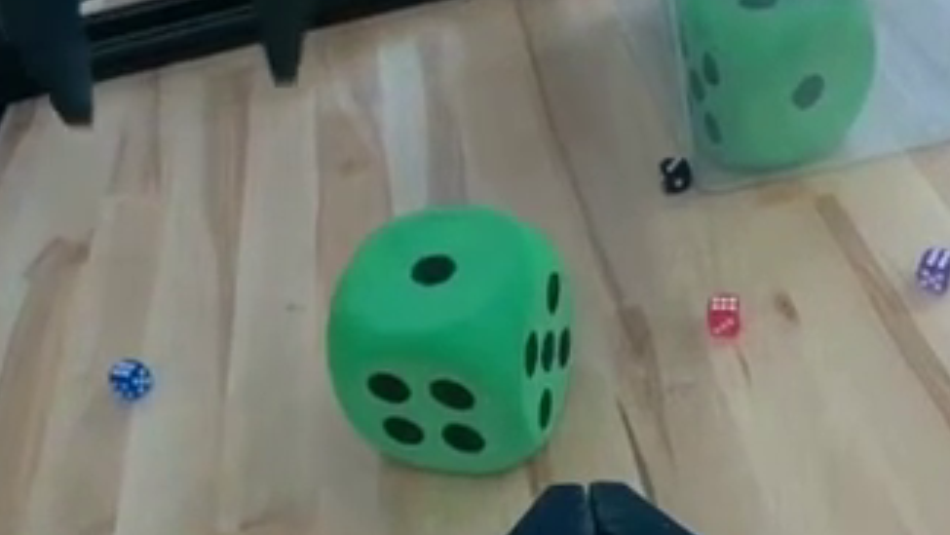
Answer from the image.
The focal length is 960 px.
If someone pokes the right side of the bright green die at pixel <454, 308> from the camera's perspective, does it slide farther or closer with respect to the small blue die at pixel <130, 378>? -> Closer.
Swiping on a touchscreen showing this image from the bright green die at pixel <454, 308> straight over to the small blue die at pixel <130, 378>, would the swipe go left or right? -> Left.
